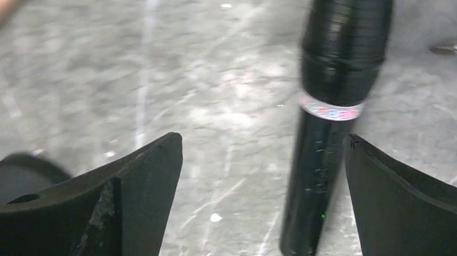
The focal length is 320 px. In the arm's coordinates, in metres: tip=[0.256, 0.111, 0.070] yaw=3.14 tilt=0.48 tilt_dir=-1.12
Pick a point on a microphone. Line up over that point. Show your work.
Microphone: pixel (331, 116)
Spot straight below the gripper: (288, 83)
Offset right in the image ≈ 0.030 m
Offset up in the image ≈ -0.001 m
Image right, in the arm's axes = (cos(yaw), sin(yaw)) = (cos(3.14), sin(3.14)) = (-1.000, 0.002)
Image up, in the arm's axes = (-sin(yaw), cos(yaw)) = (-0.002, -1.000)
Move = offset right × image right + offset up × image up = 0.030 × (-1.000, 0.002) + (-0.001) × (-0.002, -1.000) = (-0.030, 0.001) m
Target = tip + move = (0.256, 0.111) + (-0.030, 0.001) = (0.226, 0.112) m
Distance to move = √((-0.030)² + 0.001²) = 0.030 m
Lined up before the move (within 0.02 m)? 0.030 ≥ 0.02, so no
